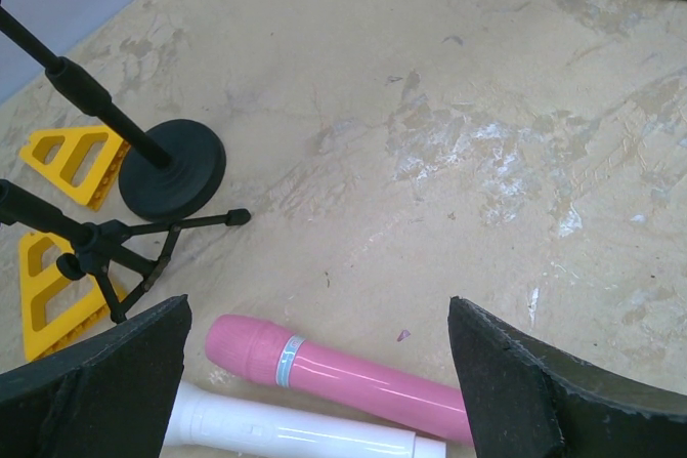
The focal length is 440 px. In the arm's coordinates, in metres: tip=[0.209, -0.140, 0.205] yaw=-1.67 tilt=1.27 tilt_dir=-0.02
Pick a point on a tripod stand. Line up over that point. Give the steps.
Tripod stand: at (2, 204)
Spot straight below the gripper: (389, 367)
Offset right in the picture ≈ -0.195 m
Offset up in the picture ≈ 0.076 m
Picture right, in the arm's axes = (cos(yaw), sin(yaw)) = (cos(-1.67), sin(-1.67)) = (-0.099, -0.995)
Picture up, in the arm's axes = (-sin(yaw), cos(yaw)) = (0.995, -0.099)
Move = offset right · picture right + offset up · picture up = -0.195 · (-0.099, -0.995) + 0.076 · (0.995, -0.099) = (0.095, 0.187) m
Target = tip + move = (0.209, -0.140) + (0.095, 0.187) = (0.304, 0.047) m
Distance to move = √(0.095² + 0.187²) = 0.210 m
Lined up before moving (within 0.02 m)? 0.210 ≥ 0.02, so no
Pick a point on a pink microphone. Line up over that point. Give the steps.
Pink microphone: at (253, 346)
Spot straight below the gripper: (389, 367)
Offset right in the picture ≈ -0.093 m
Offset up in the picture ≈ 0.014 m
Picture right, in the arm's axes = (cos(yaw), sin(yaw)) = (cos(-1.67), sin(-1.67)) = (-0.099, -0.995)
Picture up, in the arm's axes = (-sin(yaw), cos(yaw)) = (0.995, -0.099)
Move = offset right · picture right + offset up · picture up = -0.093 · (-0.099, -0.995) + 0.014 · (0.995, -0.099) = (0.023, 0.091) m
Target = tip + move = (0.209, -0.140) + (0.023, 0.091) = (0.232, -0.049) m
Distance to move = √(0.023² + 0.091²) = 0.094 m
Lined up before moving (within 0.02 m)? 0.094 ≥ 0.02, so no
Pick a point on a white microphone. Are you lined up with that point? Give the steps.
White microphone: at (216, 421)
Spot straight below the gripper: (389, 367)
Offset right in the picture ≈ -0.118 m
Offset up in the picture ≈ -0.034 m
Picture right, in the arm's axes = (cos(yaw), sin(yaw)) = (cos(-1.67), sin(-1.67)) = (-0.099, -0.995)
Picture up, in the arm's axes = (-sin(yaw), cos(yaw)) = (0.995, -0.099)
Move = offset right · picture right + offset up · picture up = -0.118 · (-0.099, -0.995) + (-0.034) · (0.995, -0.099) = (-0.022, 0.121) m
Target = tip + move = (0.209, -0.140) + (-0.022, 0.121) = (0.187, -0.019) m
Distance to move = √((-0.022)² + 0.121²) = 0.123 m
Lined up (within 0.02 m)? 0.123 ≥ 0.02, so no
